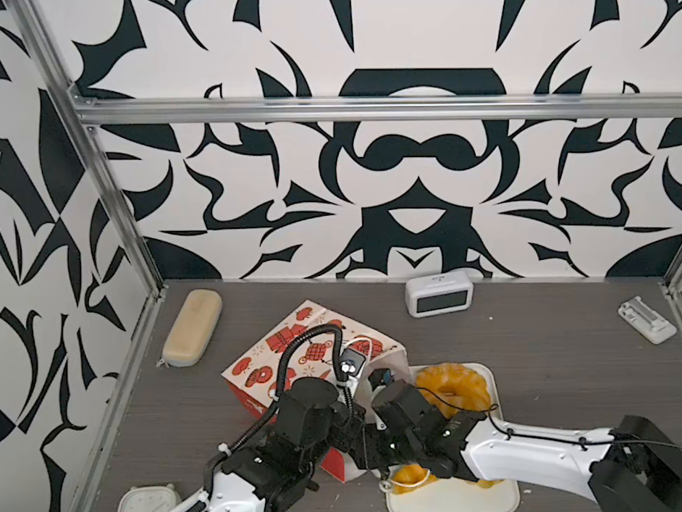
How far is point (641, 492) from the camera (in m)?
0.495
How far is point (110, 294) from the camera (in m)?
1.089
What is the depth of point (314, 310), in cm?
100.2
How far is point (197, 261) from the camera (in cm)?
123.0
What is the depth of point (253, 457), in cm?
62.1
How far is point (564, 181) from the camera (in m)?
1.090
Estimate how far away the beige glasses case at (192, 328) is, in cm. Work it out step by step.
Endpoints: (173, 367), (212, 288)
Physical size ≈ 18.8 cm
Size in pixels = sqrt((212 - 173)^2 + (367 - 288)^2) = 88 px
Focal length ≈ 550 px
Distance = focal length * physical size / size in pixels = 550 * 18.8 / 88 = 117.5 cm
